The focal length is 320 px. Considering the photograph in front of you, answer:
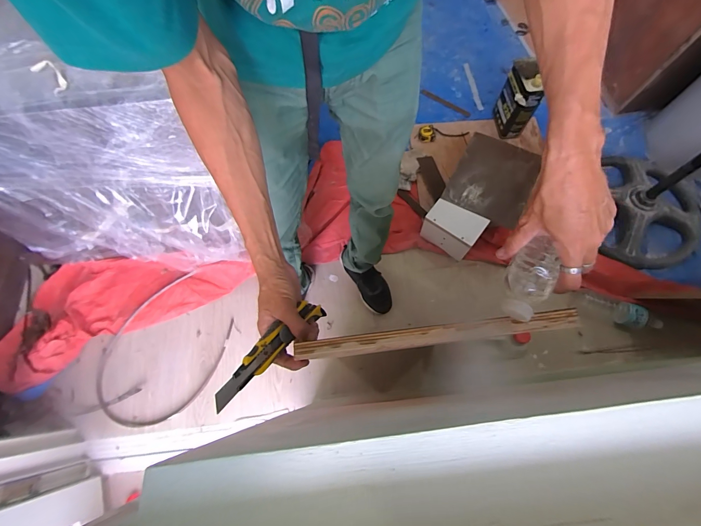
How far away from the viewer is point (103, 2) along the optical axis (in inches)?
9.81

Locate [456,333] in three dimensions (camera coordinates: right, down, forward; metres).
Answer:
(0.123, 0.082, 0.366)

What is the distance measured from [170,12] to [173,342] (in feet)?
3.567

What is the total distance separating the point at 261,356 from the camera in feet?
1.243

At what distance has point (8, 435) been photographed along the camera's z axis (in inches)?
39.13

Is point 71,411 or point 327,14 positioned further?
point 71,411

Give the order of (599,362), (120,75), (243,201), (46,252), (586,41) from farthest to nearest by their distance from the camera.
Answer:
1. (599,362)
2. (46,252)
3. (120,75)
4. (243,201)
5. (586,41)

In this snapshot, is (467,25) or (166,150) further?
(467,25)

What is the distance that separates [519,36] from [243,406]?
2.052 metres

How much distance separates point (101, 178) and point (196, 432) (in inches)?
32.50

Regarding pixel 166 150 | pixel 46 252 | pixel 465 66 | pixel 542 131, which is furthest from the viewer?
pixel 465 66

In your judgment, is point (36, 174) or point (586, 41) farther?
point (36, 174)

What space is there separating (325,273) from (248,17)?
34.15 inches

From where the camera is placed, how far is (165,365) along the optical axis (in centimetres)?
108.9

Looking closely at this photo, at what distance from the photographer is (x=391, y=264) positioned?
1172 mm

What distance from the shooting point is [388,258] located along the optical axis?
3.868 ft

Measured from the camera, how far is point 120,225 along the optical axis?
2.687 feet

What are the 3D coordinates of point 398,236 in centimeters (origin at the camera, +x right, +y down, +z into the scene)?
(18.2, -10.1, 119.9)

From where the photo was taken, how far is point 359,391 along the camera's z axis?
1.042 metres

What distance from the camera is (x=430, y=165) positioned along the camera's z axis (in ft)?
4.244

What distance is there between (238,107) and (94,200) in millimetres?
567

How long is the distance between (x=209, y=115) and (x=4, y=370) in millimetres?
1353

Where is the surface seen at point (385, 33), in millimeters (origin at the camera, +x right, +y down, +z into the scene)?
(46, -304, 419)
